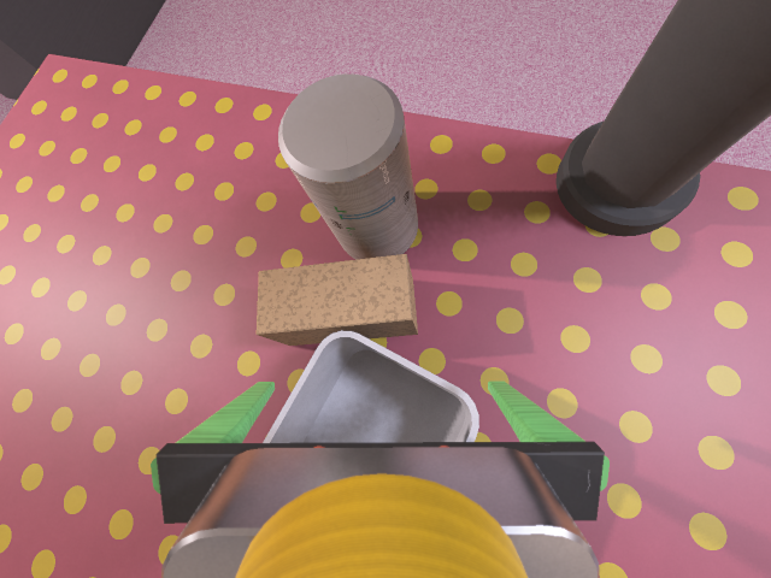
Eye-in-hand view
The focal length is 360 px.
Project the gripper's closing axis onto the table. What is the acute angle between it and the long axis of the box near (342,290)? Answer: 4°
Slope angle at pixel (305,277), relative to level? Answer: 0°
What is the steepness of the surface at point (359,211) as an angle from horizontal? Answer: 90°
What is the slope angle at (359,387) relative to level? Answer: 0°
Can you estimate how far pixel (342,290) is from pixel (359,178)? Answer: 7.6 centimetres
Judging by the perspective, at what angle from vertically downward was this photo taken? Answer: 19°
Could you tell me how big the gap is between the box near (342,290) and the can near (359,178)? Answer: 1.5 centimetres
